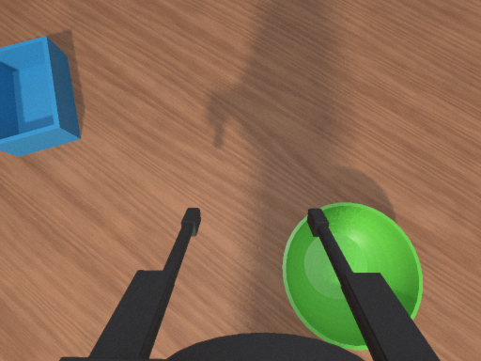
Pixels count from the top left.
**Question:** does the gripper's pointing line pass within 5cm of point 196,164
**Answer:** nope

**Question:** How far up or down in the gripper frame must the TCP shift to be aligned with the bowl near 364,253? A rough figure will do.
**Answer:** 7cm down

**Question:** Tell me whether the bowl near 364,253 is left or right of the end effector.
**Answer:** right

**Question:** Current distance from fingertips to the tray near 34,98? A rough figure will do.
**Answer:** 30cm

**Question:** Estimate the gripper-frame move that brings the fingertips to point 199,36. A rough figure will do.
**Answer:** 7cm to the left; 14cm up; 20cm forward

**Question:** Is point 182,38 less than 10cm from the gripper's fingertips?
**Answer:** nope

